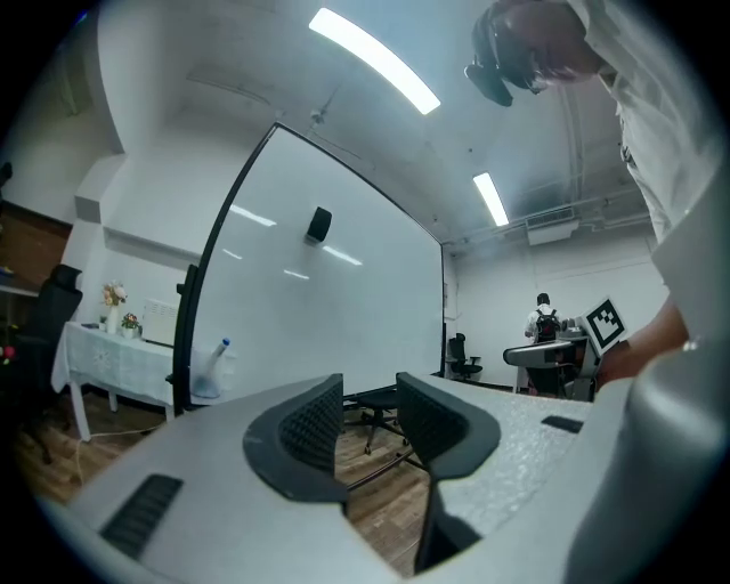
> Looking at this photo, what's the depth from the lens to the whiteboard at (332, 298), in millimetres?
Around 542mm.
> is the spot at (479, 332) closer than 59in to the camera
no
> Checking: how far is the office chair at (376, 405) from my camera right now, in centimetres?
It's about 133.2cm away.
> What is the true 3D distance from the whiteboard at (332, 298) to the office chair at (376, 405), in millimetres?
Roughly 1271mm in a straight line.
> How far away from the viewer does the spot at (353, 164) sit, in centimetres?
204.0cm, roughly.
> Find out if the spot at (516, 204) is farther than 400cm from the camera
no
